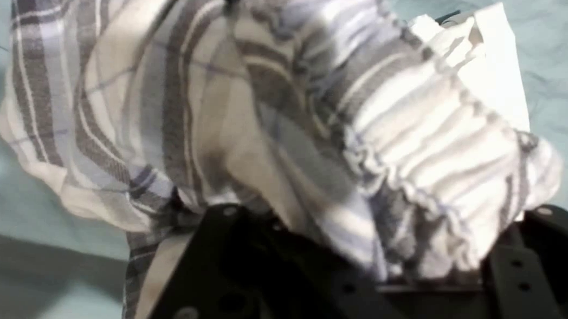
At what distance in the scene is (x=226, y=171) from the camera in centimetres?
11.9

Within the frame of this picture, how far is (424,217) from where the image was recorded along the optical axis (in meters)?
0.09

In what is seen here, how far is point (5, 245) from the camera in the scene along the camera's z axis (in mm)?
344

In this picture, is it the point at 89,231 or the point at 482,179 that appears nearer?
the point at 482,179

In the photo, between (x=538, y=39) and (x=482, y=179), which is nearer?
(x=482, y=179)

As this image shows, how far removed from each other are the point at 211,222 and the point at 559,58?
1.961ft

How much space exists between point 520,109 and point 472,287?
39.9 cm

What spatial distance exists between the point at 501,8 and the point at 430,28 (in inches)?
2.86

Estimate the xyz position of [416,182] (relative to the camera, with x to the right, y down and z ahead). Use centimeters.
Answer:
(3.2, 0.5, 9.3)

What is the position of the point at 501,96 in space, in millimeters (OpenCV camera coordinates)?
(225, -66, 401)

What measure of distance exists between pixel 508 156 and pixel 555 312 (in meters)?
0.04

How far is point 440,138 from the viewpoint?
0.10 metres

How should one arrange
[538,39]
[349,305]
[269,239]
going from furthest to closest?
[538,39]
[269,239]
[349,305]

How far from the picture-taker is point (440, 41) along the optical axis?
0.39 m

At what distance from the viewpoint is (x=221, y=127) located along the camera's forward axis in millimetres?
116

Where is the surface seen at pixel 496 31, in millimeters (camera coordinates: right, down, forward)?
(215, -130, 393)

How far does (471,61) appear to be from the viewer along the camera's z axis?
385mm

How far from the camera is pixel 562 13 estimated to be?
506 mm

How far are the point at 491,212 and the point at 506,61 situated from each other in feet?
1.20

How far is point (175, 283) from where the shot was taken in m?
0.09

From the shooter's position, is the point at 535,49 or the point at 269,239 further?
the point at 535,49

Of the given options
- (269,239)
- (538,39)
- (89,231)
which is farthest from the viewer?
(538,39)

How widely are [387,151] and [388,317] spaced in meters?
0.04
